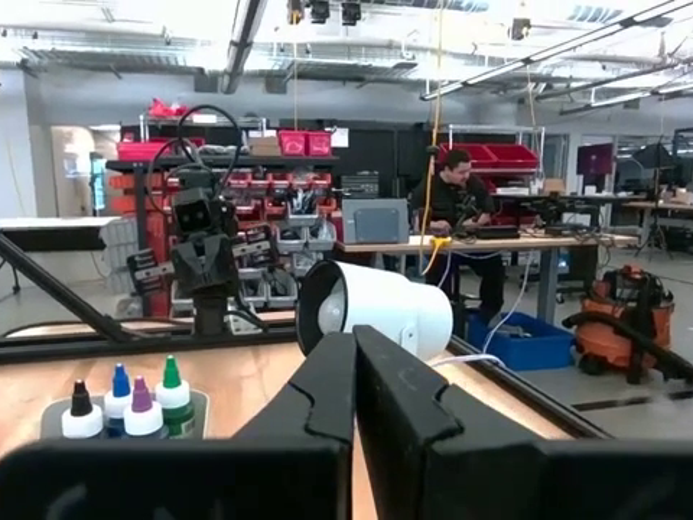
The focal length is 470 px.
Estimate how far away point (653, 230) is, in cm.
538.4
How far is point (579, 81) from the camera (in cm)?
518.3
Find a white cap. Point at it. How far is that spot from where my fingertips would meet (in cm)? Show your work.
Where the fingertips would meet: at (353, 341), depth ≈ 10.9 cm
White cap: at (142, 421), depth ≈ 33.6 cm
Ahead = object depth − fingertip depth = 33.6 − 10.9 = 22.7 cm
Right of the fingertips ≈ -13.0 cm
Down from the fingertips ≈ 9.6 cm
Distance = √(ahead² + right² + down²) = √(22.7² + (-13.0)² + 9.6²) = 27.9 cm
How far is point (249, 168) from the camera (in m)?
2.295
